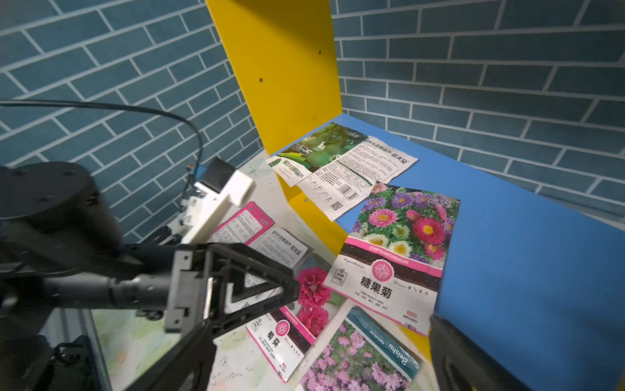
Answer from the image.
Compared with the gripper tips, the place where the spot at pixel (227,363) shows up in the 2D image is lower.
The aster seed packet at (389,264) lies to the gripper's right.
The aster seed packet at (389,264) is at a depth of 0.26 m.
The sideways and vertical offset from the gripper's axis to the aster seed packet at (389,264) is 0.08 m to the right and 0.09 m down.
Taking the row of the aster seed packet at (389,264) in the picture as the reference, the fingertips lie below it.
